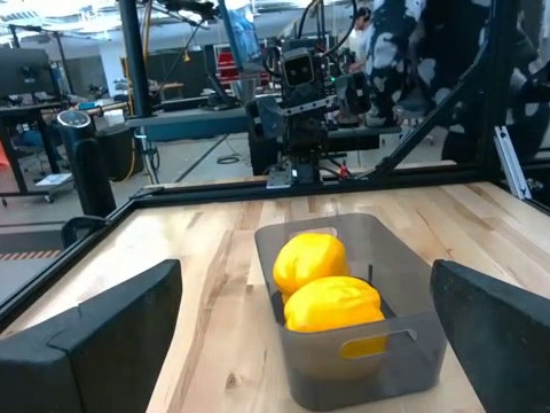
Do you know how far the fingertips are from the yellow pepper at <311, 258>, in centimetres? Roughly is fine. Leave out the unit.
25
